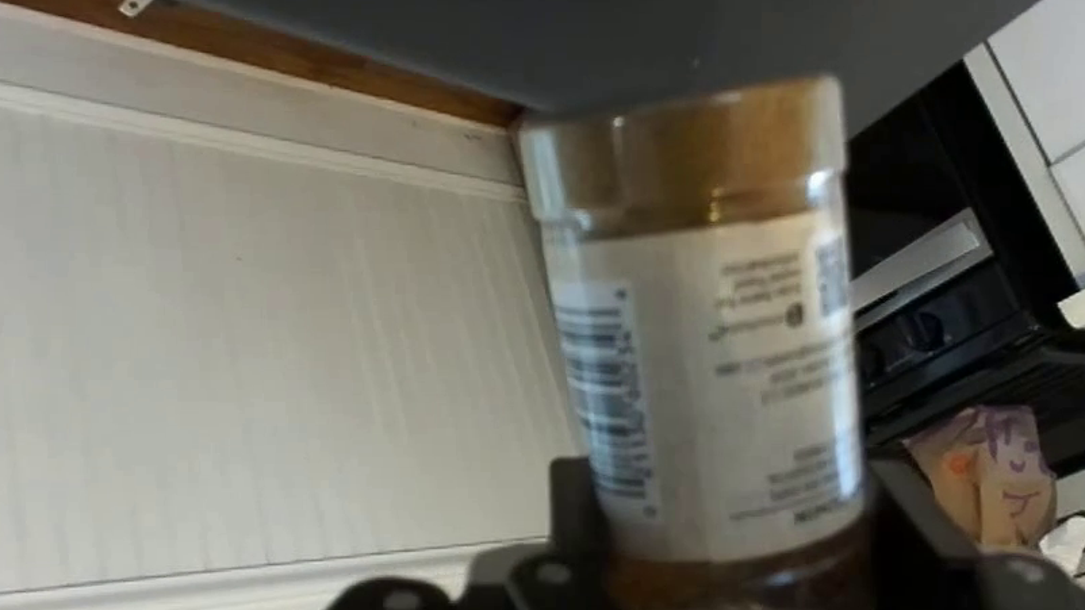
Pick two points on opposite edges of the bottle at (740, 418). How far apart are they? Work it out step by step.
True span ≈ 3.9 cm
Opposite edges: (585, 443), (859, 400)
Span in pixels = sqrt((859 - 585)^2 + (443 - 400)^2) = 277 px
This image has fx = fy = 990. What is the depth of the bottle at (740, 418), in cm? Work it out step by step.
Depth = focal length * true span / span in pixels = 990 * 3.9 / 277 = 13.9 cm
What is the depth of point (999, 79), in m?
1.31
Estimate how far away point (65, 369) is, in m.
1.29
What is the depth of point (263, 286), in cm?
154.7
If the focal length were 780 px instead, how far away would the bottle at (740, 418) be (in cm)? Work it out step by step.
Depth = focal length * true span / span in pixels = 780 * 3.9 / 277 = 11.0 cm
